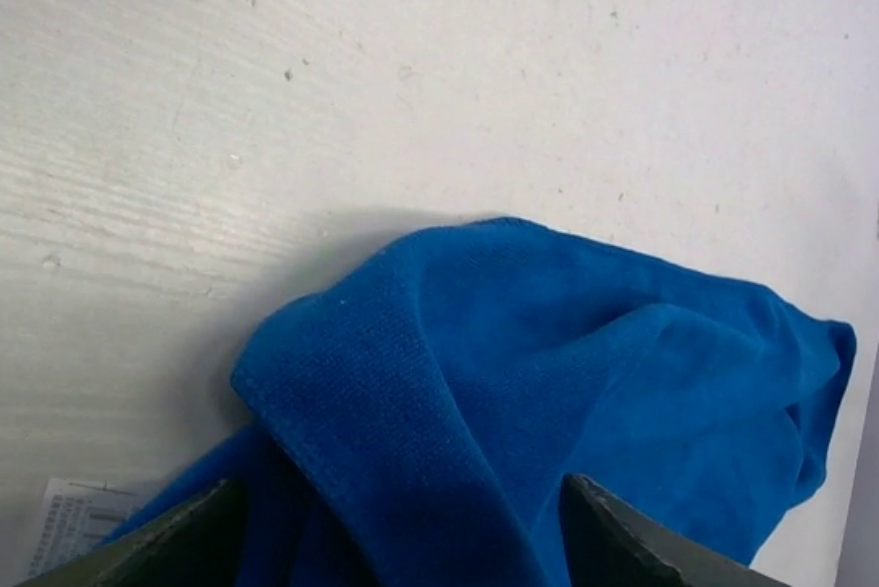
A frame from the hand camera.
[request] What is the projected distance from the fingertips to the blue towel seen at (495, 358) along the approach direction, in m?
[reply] 0.060 meters
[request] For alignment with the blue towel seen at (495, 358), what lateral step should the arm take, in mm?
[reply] Right 27 millimeters
